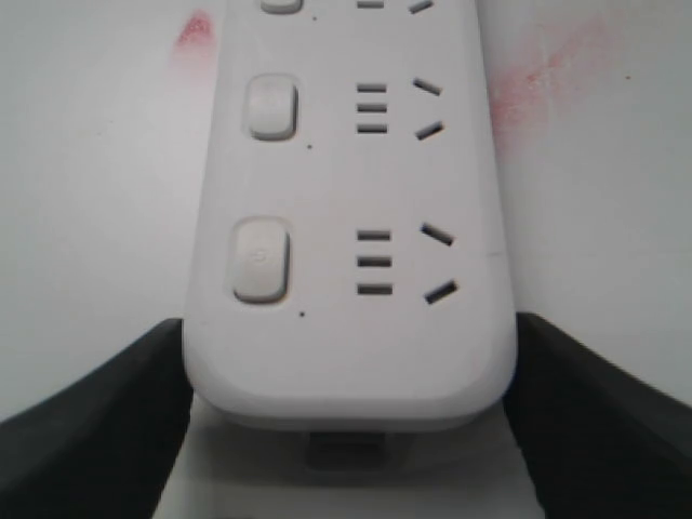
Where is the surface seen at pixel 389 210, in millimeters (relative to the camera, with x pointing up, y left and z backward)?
(5, -10, -112)

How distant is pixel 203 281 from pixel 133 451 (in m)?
0.032

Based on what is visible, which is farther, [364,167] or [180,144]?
[180,144]

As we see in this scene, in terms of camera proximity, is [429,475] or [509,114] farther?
[509,114]

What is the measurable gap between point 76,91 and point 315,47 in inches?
3.48

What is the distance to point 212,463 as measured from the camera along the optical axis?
0.127 m

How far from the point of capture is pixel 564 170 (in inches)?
6.19

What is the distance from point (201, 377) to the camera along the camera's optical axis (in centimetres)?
10.0

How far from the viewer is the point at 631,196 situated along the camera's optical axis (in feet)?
0.503

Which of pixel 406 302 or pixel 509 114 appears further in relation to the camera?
pixel 509 114

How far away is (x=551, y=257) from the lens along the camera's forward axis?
0.480ft

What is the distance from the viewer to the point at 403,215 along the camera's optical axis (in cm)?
11.2

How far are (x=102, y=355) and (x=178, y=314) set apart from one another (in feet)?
0.069

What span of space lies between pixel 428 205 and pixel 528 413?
48 millimetres

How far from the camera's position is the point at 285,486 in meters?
0.124

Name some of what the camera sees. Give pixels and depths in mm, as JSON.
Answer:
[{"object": "strip", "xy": [346, 216], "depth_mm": 112}]

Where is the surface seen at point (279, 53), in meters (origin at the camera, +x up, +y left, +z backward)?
(0.045, 0.016, -0.131)

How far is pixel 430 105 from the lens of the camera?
12.4 centimetres
